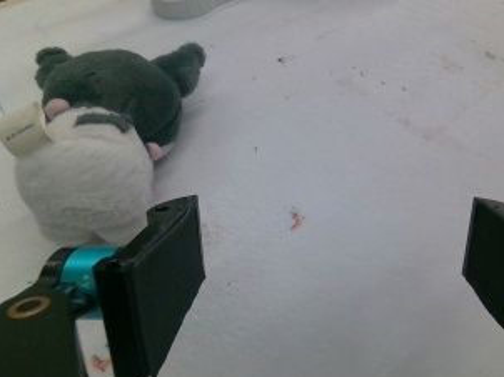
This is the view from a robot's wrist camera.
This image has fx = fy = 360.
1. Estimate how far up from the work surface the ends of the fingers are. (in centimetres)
4.8 cm
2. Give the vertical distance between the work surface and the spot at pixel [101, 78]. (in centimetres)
5.2 cm
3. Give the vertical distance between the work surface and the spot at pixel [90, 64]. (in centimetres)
5.3 cm
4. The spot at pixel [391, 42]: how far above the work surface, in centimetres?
0.0 cm
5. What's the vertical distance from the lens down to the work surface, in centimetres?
14.3 cm
